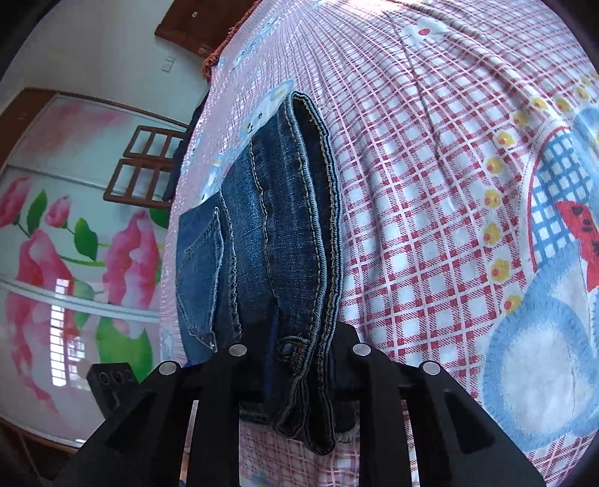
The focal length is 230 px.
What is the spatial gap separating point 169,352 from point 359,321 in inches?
17.01

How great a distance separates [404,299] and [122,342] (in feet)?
4.750

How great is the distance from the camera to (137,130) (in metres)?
1.226

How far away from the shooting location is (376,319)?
0.464 ft

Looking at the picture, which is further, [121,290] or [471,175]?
[121,290]

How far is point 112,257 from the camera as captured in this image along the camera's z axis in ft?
3.568

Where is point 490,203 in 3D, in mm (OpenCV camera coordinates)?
(112, -28, 99)

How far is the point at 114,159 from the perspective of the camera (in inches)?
48.89

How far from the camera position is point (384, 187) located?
0.496ft

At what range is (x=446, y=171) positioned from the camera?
0.121 metres

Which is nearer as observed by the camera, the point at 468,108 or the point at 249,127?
the point at 468,108

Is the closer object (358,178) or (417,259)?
(417,259)

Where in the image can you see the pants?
(285,232)

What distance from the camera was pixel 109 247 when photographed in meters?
1.091

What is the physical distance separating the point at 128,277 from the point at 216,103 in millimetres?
1144

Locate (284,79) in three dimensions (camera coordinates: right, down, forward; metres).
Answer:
(-0.019, -0.220, 0.237)

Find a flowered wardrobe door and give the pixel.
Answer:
(75, 244)

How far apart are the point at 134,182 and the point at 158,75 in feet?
3.527

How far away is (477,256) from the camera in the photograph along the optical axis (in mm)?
102
